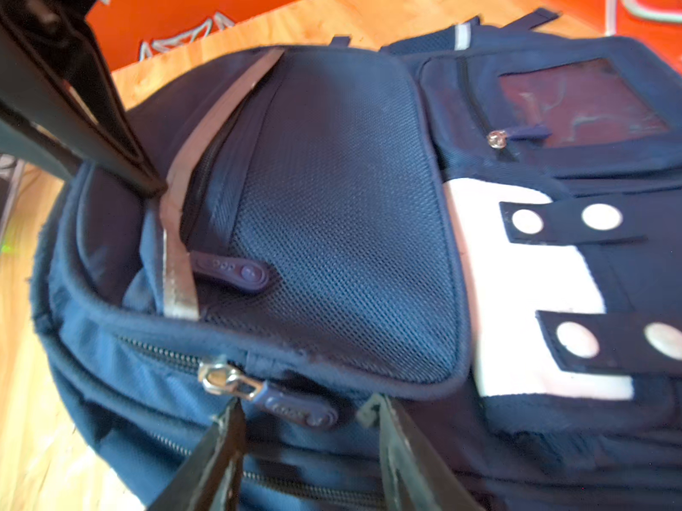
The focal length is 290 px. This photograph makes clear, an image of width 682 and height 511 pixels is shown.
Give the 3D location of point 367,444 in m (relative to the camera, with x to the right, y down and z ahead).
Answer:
(0.008, 0.061, 0.102)

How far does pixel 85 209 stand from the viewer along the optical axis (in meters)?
0.08

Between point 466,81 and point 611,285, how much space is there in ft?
0.55

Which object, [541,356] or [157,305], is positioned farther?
[541,356]

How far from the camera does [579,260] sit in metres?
0.15

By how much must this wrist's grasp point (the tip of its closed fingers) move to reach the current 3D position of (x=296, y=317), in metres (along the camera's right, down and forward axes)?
(-0.006, -0.026, 0.012)

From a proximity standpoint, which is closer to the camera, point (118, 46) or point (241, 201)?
point (241, 201)

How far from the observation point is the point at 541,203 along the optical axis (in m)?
0.17

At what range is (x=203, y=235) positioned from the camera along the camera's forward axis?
0.377 feet

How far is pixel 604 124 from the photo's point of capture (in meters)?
0.21

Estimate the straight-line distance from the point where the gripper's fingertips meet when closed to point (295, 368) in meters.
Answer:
0.02

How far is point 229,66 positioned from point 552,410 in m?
0.25

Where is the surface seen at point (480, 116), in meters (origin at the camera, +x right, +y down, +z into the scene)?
(0.096, -0.092, 0.210)

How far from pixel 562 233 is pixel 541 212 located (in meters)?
0.01

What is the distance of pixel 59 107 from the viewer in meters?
0.08

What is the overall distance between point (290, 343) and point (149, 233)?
0.202ft

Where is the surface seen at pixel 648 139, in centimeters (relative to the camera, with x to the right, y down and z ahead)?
(18.7, -6.8, 19.5)

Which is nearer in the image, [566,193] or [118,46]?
[566,193]

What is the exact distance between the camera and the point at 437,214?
149mm

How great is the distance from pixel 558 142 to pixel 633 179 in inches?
1.67

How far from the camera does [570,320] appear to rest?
135 mm

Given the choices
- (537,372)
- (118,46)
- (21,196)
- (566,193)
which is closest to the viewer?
(537,372)

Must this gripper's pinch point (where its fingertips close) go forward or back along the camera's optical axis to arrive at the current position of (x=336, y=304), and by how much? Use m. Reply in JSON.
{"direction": "forward", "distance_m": 0.019}

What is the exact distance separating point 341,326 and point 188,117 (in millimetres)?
137

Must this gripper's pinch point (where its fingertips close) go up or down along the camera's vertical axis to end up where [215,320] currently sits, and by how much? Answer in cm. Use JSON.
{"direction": "up", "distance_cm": 2.9}

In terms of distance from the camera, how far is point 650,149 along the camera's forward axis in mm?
190

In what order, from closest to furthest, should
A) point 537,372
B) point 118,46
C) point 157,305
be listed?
point 157,305, point 537,372, point 118,46
